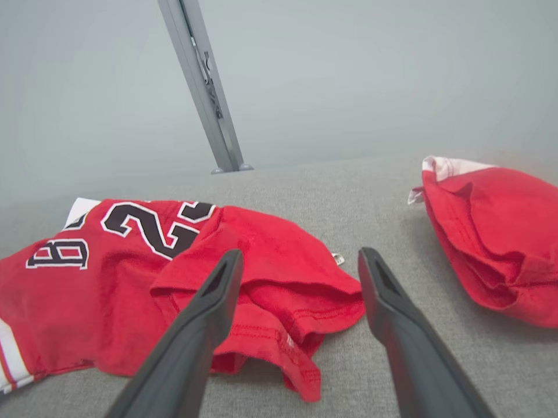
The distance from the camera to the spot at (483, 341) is 182 millimetres.
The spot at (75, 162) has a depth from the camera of 823 millimetres.
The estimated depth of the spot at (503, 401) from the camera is 153 millimetres.
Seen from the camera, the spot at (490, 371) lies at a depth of 167 millimetres.
